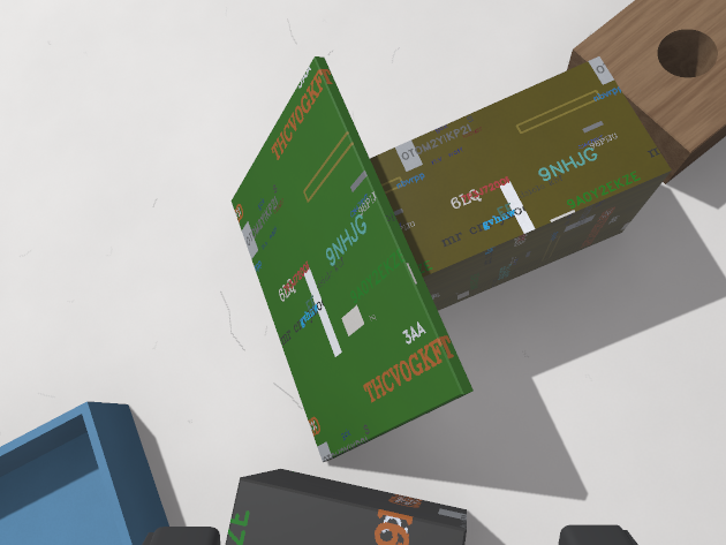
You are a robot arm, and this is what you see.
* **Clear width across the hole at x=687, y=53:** 2.2 centimeters
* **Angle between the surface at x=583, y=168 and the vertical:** 90 degrees
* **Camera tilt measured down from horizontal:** 72 degrees
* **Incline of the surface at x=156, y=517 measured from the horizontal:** 90 degrees
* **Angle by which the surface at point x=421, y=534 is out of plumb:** 90 degrees
